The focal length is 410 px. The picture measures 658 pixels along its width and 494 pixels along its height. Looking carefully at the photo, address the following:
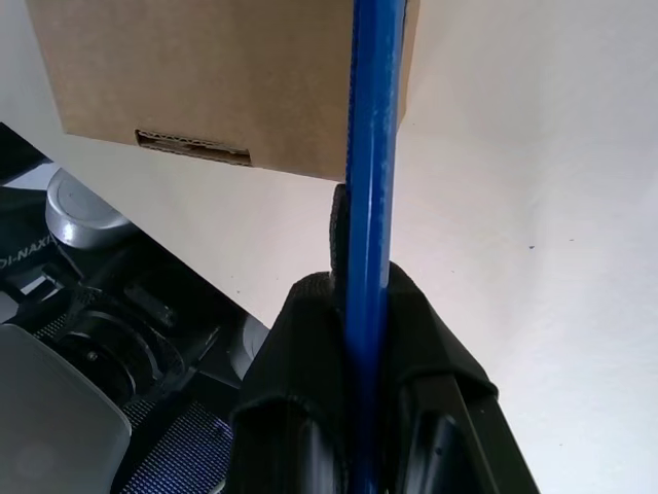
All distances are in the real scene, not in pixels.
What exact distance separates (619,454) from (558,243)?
0.106m

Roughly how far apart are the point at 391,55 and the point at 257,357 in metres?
0.052

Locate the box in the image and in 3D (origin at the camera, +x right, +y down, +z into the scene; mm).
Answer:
[207, 83], at (-29, -39, 98)

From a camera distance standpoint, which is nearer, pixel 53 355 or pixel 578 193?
pixel 578 193

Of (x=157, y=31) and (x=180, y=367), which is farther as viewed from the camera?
(x=180, y=367)

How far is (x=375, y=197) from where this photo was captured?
0.064 meters

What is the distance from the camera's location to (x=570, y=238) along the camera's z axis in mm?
152

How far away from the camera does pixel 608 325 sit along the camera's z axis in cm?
15.9

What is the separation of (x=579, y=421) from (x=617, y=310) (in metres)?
0.060

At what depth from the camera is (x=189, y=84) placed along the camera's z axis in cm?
9.9

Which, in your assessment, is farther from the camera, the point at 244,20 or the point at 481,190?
the point at 481,190

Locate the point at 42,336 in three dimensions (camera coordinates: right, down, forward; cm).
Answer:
(-20.6, 6.7, 29.1)

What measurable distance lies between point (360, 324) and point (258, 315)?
0.161m

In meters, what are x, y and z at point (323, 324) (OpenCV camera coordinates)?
(0.000, 0.013, 0.068)

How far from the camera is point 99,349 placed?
272 millimetres

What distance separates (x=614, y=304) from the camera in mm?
155

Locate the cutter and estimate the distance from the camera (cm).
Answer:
(369,197), 6.4 cm

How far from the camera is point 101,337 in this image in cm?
27.7

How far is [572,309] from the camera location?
0.163 meters
